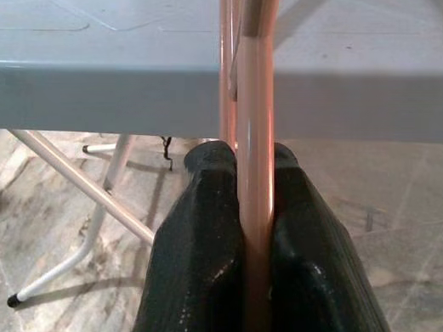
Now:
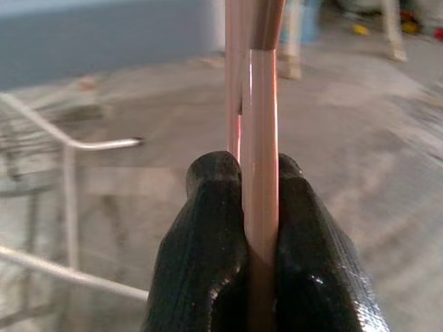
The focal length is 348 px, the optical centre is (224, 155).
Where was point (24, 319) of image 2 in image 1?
[132, 286]
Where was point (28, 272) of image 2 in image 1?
[143, 245]
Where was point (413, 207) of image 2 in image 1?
out of view
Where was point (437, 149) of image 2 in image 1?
out of view
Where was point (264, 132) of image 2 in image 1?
moved
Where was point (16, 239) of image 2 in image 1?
[140, 211]
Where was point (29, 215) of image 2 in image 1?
[154, 191]
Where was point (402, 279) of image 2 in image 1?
out of view
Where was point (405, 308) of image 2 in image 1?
out of view
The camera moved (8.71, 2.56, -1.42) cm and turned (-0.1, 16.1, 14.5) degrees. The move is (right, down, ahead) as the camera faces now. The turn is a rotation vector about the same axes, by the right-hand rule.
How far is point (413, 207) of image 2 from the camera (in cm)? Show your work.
Match in image 1: out of view, so can't triangulate
Depth ≈ 96.4 cm
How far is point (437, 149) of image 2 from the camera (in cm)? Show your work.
Match in image 1: out of view, so can't triangulate
Depth ≈ 113.0 cm
